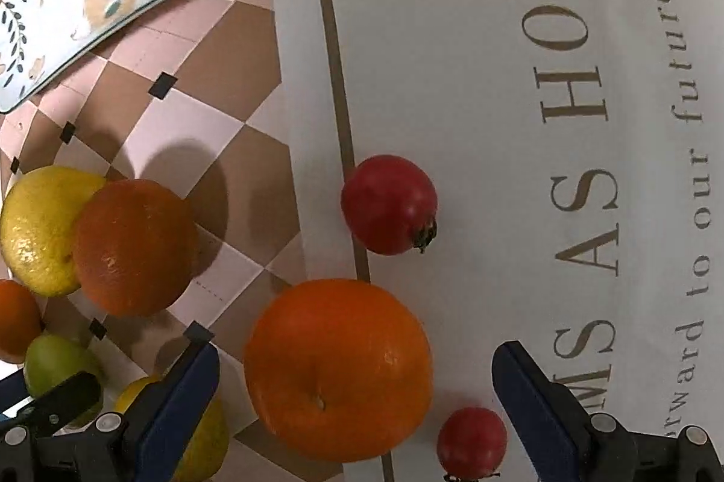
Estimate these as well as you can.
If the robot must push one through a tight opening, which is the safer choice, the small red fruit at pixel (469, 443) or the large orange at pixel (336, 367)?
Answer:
the small red fruit
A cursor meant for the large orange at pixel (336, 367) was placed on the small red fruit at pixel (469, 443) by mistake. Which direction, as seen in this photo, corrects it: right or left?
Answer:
left
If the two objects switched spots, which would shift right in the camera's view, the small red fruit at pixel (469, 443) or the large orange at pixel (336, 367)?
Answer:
the large orange
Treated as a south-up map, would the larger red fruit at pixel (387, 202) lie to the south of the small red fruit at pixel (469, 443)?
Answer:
yes
